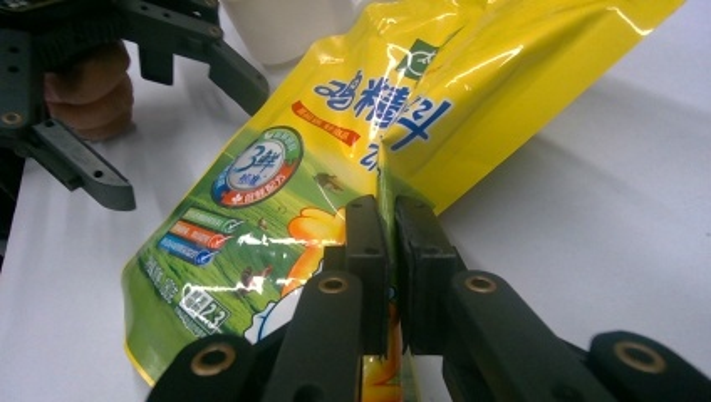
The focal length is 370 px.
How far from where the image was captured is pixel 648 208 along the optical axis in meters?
0.127

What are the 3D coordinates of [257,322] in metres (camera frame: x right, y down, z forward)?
(-0.024, 0.031, 0.091)

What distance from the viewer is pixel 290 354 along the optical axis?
0.052 m

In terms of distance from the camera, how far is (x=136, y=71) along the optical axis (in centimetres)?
30.6

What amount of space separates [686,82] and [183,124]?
10.62 inches

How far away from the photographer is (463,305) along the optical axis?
0.062 m

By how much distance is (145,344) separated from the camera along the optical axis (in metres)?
0.096

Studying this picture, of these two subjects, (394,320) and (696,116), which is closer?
(394,320)

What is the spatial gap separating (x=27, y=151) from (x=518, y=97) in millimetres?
181

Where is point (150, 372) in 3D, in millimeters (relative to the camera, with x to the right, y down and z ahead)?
(-52, 44, 92)

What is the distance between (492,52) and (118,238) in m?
0.188

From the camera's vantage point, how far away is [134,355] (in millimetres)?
95

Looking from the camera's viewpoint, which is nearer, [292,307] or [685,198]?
[292,307]

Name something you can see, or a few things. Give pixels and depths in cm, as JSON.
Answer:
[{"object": "pouch", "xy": [252, 208], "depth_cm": 11.4}]

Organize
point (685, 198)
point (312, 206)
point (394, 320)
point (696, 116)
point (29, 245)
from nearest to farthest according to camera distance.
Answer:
point (394, 320) → point (312, 206) → point (685, 198) → point (696, 116) → point (29, 245)

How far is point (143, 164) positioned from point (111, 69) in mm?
55

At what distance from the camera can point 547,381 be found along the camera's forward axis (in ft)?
0.151

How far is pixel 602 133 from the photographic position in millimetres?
153
